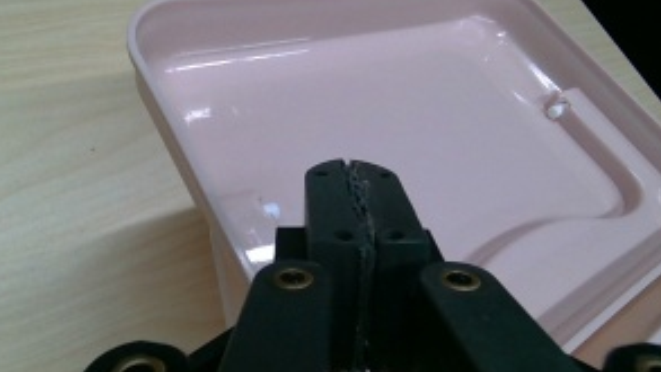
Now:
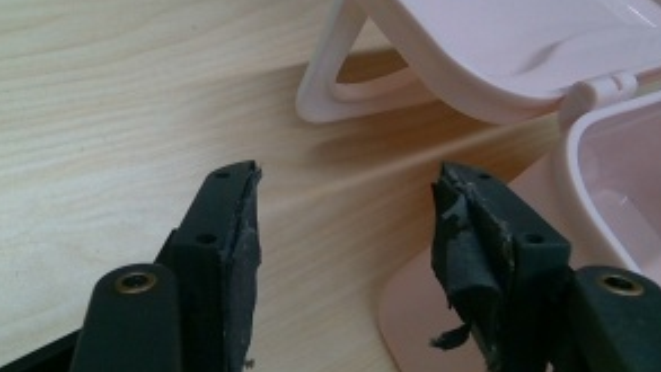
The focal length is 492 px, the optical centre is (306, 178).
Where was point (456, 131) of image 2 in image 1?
hidden
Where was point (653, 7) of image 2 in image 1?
[585, 160]
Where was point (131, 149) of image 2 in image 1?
[0, 323]
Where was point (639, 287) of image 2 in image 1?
on the gripper
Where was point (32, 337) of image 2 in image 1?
out of view
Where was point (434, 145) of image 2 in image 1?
hidden
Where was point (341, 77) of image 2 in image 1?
hidden
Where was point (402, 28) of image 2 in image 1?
hidden
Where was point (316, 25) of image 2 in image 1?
hidden
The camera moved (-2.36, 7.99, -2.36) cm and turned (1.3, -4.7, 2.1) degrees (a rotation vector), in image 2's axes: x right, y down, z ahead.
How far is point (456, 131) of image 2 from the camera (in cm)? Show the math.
Same point in image 1: hidden, so can't triangulate
Depth: about 29.8 cm
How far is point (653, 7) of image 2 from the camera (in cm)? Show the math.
Same point in image 1: (585, 160)
Lens distortion: small
With the camera's turn undone = (585, 160) rotated by (-1.3, 4.7, -2.1) degrees = (640, 159)
Shift in y = 159 - 7 = 152 px
Pixels from centre = 159 - 178 = -19 px
Depth = (focal length * move down - pixels from centre * move ahead) / shift = (492 * 7.99 - (-19) * (-2.36)) / 152 = (3931.08 - 44.84) / 152 = 3886.24 / 152 = 25.6 cm
